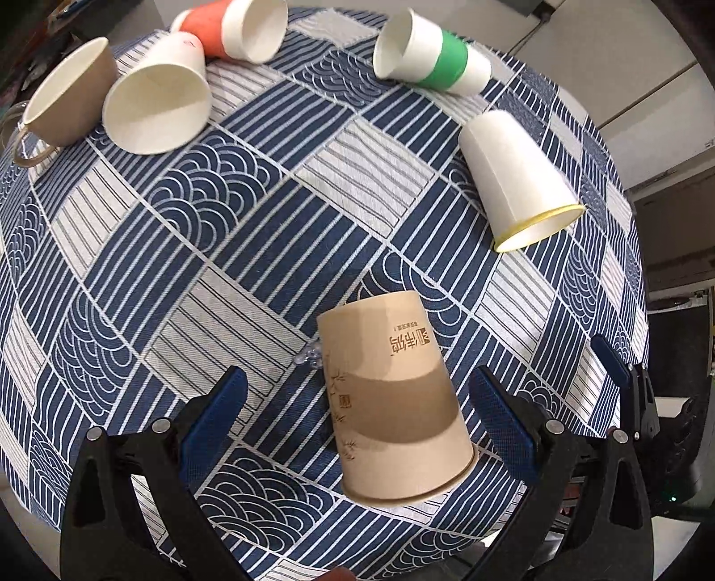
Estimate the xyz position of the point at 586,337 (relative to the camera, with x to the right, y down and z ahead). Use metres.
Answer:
(0.240, 0.048, 0.210)

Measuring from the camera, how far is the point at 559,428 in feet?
0.199

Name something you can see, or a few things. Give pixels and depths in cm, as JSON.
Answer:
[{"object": "printed cup", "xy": [393, 398], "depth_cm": 10.0}]

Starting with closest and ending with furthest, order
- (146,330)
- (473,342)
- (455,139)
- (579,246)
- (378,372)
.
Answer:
(378,372), (146,330), (473,342), (455,139), (579,246)

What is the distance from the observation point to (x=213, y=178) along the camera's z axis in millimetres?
149

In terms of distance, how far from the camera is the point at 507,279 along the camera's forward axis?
189 millimetres

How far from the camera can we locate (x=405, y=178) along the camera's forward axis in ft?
0.587

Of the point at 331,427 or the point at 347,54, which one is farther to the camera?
the point at 347,54

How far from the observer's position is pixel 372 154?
0.576ft

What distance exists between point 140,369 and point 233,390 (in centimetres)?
8.8

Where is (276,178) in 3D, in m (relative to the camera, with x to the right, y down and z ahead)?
(-0.051, -0.071, 0.158)

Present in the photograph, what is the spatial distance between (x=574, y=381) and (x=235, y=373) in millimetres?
286

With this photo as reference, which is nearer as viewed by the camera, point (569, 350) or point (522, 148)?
point (522, 148)

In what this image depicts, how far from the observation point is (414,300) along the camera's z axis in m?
0.116

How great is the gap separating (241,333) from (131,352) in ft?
0.253

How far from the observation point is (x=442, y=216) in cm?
18.2

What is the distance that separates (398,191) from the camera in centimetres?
17.7

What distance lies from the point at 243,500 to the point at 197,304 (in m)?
0.127
